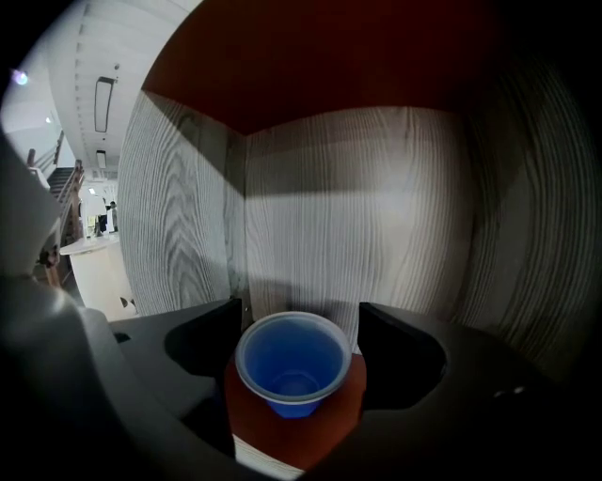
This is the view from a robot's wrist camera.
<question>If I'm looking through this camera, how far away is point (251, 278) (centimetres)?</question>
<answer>Somewhere near 18.7cm.</answer>
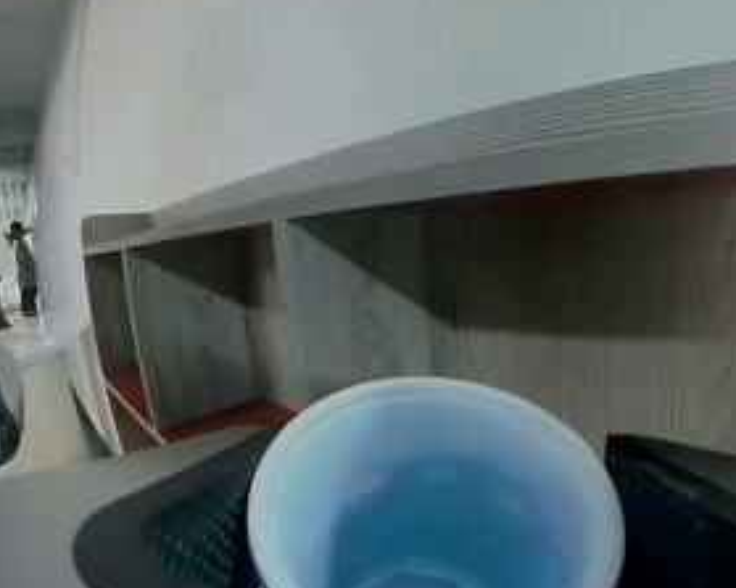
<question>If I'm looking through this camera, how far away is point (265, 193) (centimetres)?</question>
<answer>Somewhere near 41.9cm.</answer>
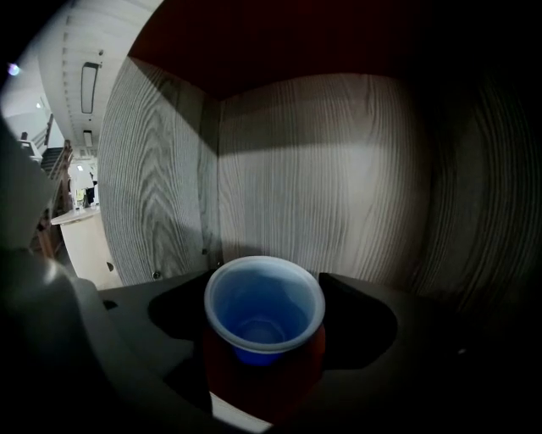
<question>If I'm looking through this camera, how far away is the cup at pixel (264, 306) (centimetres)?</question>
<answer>Somewhere near 11.0cm.</answer>
